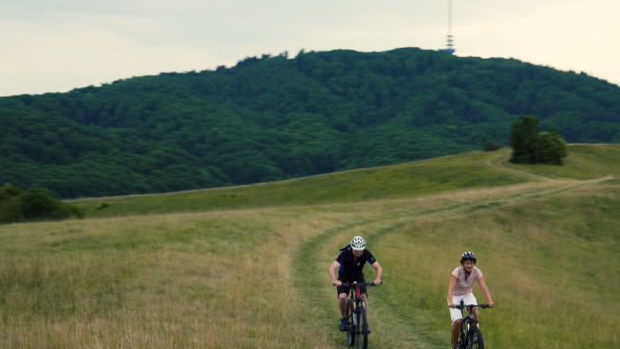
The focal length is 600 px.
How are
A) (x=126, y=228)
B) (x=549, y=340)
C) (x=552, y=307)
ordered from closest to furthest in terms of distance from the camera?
(x=549, y=340), (x=552, y=307), (x=126, y=228)

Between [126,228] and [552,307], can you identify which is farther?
[126,228]

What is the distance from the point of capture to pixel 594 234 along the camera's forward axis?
1863 inches

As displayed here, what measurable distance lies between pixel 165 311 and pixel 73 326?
269 centimetres

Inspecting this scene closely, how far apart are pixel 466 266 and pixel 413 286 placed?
11.9 meters

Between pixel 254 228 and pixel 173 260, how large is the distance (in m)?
11.0

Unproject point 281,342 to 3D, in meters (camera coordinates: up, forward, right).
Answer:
(-3.80, 13.38, -0.64)

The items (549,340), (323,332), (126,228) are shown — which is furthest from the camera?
(126,228)

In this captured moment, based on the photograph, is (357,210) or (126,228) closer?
(126,228)

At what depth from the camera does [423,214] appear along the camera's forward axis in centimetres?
4989

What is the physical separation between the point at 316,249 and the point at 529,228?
2268 centimetres

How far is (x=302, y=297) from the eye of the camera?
66.5ft

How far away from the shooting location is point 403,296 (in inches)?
881

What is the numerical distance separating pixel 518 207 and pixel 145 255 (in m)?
36.2

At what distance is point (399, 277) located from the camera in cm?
2613

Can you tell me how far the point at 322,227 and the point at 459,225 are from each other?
38.8 ft

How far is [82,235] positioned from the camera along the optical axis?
31.8 meters

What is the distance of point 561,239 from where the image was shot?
4553 cm

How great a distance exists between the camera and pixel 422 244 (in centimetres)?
3820

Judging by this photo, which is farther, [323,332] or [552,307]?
[552,307]

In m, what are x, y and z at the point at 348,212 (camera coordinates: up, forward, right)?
(-3.21, 50.23, 3.24)

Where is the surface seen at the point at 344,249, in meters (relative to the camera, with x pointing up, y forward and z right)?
(-1.75, 13.88, 0.80)

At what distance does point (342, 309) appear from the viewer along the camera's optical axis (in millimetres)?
14011
